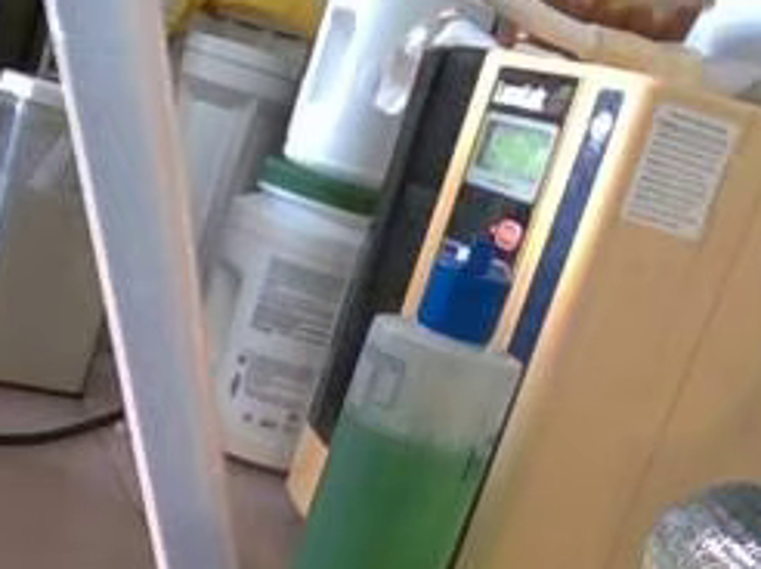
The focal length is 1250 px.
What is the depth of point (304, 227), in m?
0.806
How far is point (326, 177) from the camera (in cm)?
81.3
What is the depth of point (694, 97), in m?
0.493
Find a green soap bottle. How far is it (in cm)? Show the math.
Location: (425, 412)
Endpoints: (310, 513), (446, 562)
Apparent span = sqrt((446 - 310)^2 + (562 - 513)^2) = 145 px
Actual span: about 5.7 cm
Depth = focal length * actual span / apparent span = 1250 * 5.7 / 145 = 49.1 cm
